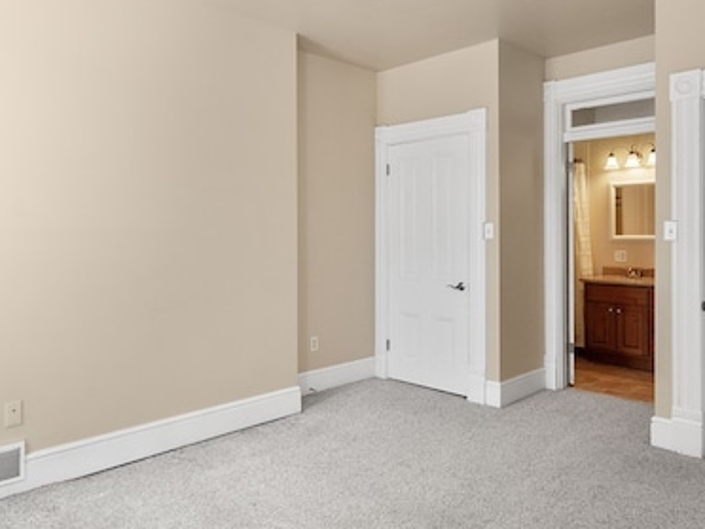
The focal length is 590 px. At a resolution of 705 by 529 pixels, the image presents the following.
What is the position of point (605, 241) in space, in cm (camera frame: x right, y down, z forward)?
(272, -26, 639)

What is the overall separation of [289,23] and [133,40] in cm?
112

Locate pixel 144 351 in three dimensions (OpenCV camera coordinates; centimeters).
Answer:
(-122, 50, 346)

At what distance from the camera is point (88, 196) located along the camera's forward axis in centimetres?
317

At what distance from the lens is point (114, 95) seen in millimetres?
3222

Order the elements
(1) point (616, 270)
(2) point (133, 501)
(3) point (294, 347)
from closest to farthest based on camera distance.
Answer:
1. (2) point (133, 501)
2. (3) point (294, 347)
3. (1) point (616, 270)

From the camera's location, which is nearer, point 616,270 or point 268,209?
point 268,209

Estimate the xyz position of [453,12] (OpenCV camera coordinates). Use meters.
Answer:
(0.66, -1.66, 3.74)

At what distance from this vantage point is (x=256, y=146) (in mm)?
3941

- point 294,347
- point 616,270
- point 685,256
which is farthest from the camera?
point 616,270

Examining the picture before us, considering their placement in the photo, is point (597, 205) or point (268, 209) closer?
point (268, 209)

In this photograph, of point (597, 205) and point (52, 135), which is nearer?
point (52, 135)

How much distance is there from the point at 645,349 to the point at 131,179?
4738 mm

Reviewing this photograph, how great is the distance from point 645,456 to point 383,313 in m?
2.32

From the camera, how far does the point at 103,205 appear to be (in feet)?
10.6

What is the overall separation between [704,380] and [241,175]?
3067mm

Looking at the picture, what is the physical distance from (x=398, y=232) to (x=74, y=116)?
2.84 metres

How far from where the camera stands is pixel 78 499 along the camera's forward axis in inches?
116

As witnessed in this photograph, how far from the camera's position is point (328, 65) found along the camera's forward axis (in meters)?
4.75

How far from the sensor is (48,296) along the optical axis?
3057 millimetres

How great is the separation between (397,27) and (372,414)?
274 cm

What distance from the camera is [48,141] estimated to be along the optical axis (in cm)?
300

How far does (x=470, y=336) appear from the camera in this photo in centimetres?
464
